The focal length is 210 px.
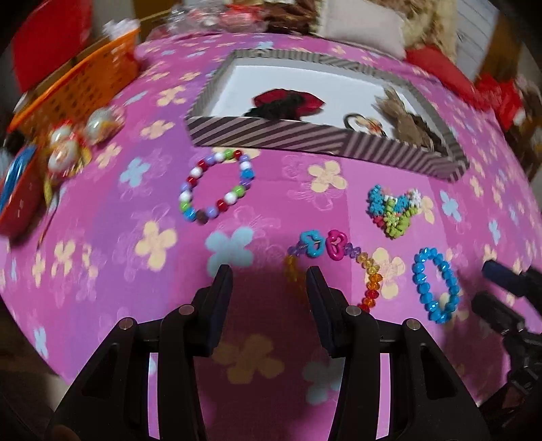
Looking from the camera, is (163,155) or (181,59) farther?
(181,59)

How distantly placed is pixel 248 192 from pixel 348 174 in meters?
0.095

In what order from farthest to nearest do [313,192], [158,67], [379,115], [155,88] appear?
1. [158,67]
2. [155,88]
3. [379,115]
4. [313,192]

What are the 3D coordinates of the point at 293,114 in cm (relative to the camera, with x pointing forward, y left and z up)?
(18.4, -2.5, 10.5)

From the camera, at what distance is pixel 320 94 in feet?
0.819

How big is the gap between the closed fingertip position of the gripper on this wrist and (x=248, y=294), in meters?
0.019

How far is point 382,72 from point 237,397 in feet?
1.556

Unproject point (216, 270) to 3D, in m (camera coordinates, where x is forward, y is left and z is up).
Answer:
(0.141, 0.036, -0.034)

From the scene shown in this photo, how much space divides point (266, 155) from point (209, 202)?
0.232 feet

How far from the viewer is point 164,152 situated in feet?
0.637

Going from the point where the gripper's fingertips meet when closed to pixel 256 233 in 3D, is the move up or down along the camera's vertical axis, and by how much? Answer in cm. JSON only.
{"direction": "up", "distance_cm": 2.6}

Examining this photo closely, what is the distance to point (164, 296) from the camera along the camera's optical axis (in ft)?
0.427

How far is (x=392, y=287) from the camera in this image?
0.136 meters

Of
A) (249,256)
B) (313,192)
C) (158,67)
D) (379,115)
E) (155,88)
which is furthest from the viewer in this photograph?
(158,67)

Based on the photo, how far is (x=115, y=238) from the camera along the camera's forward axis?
148mm

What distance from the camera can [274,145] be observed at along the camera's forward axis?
18.9 cm

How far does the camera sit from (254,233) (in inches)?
6.09

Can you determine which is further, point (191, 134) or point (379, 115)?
point (379, 115)

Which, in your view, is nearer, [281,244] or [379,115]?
[281,244]

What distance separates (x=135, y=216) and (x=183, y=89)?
0.207 m

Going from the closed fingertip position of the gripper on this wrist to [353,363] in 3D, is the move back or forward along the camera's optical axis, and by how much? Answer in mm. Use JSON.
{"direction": "back", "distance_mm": 80}

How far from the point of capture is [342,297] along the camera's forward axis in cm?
8.8

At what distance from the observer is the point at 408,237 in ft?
0.509

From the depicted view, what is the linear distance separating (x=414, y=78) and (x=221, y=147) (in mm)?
575

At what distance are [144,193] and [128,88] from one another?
320mm

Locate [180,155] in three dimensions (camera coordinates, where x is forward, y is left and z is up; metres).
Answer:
(0.191, 0.088, 0.067)

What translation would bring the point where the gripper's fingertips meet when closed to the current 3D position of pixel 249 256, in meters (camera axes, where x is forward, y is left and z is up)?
(0.016, 0.013, 0.010)
